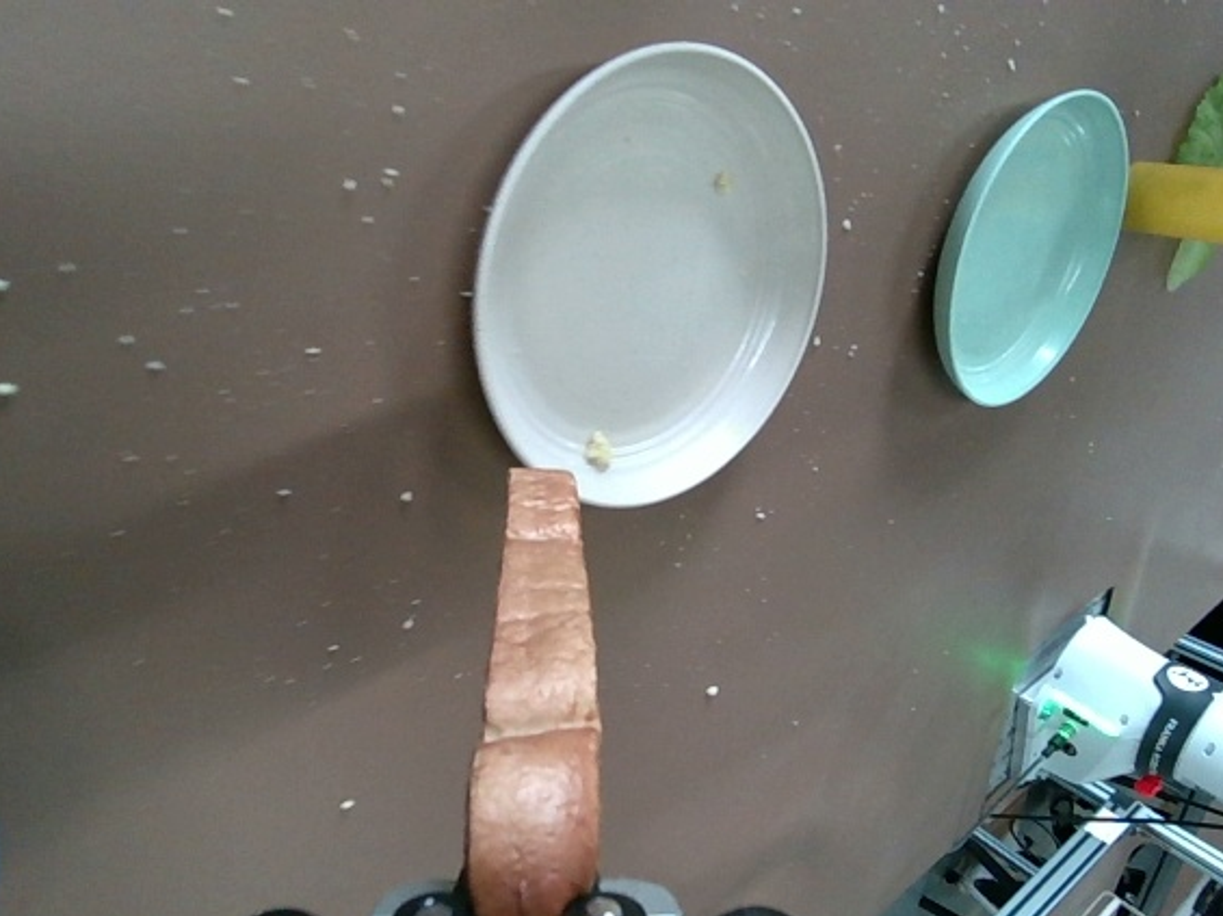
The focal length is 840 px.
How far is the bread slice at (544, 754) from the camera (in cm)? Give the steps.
True size: about 1.8 cm
Edge pixels: (477, 754), (596, 754)
Size in the image = 596 - 477 = 119 px
Depth = focal length * true size / size in the image = 840 * 1.8 / 119 = 12.7 cm
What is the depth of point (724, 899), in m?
0.703
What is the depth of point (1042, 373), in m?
0.617
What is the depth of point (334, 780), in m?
0.400
